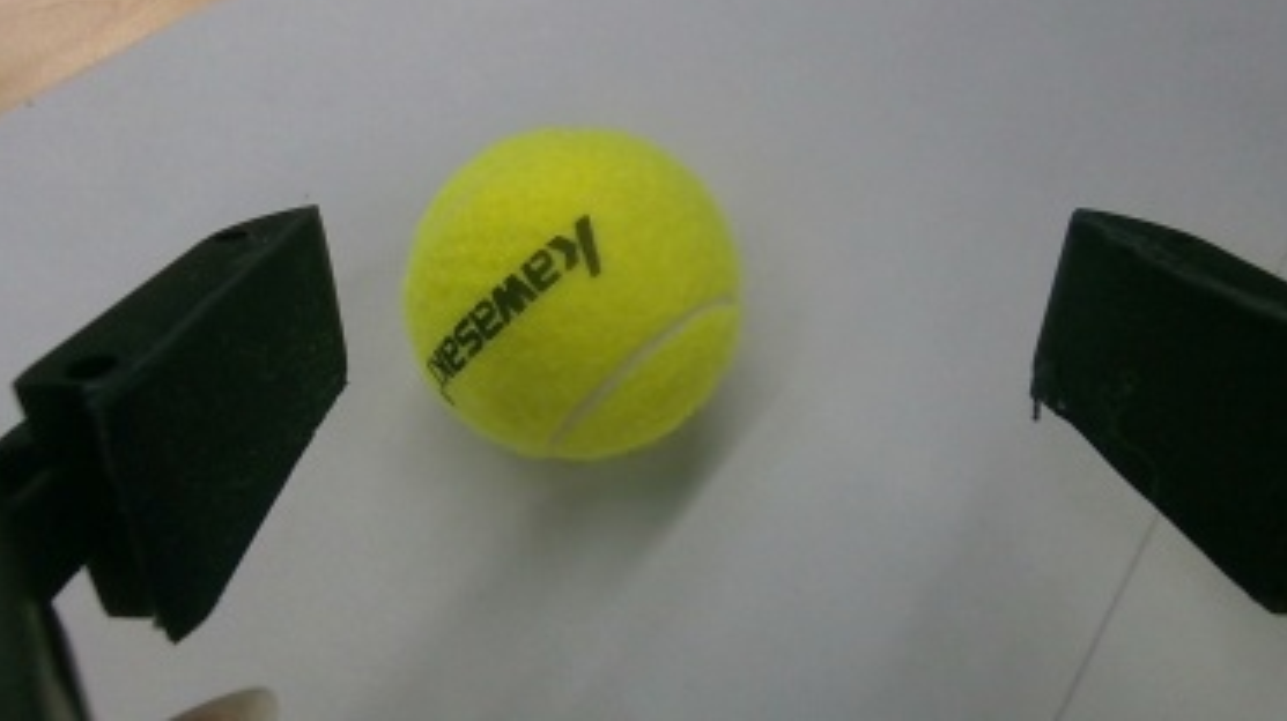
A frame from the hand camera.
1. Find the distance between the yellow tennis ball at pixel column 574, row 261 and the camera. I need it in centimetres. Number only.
12.0
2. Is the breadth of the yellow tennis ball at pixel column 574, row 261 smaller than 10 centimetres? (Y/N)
Y.
